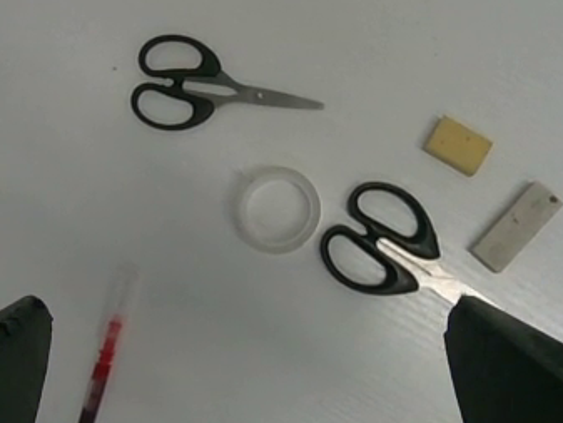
### What direction, left or right, puts the gripper in line with the red pen seen at (92, 405)?
left

### Before grasping the beige eraser seen at (456, 144), should you move the gripper right?
yes

### Along the gripper's pointing direction, would the red pen seen at (92, 405) lie beyond a 160 mm advance?
no

### Advance the TCP 400 mm along its approach direction: would it remain short of the beige eraser seen at (456, 144)?
no

